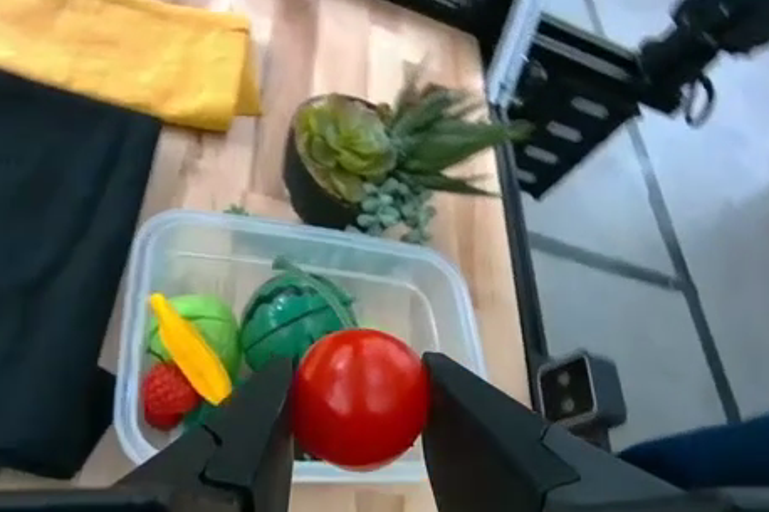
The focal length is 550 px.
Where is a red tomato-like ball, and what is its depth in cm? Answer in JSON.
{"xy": [363, 395], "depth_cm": 8.9}
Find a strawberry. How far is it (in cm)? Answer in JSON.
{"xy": [168, 395], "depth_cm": 25.5}
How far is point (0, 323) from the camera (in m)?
0.276
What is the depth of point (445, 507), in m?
0.088
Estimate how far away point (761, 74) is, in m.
3.397
